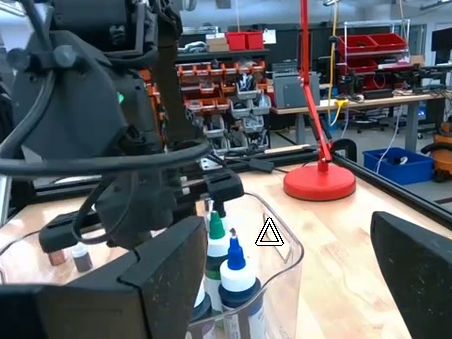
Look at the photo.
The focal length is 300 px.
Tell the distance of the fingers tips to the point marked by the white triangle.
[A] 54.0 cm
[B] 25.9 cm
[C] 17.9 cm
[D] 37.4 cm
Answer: [D]
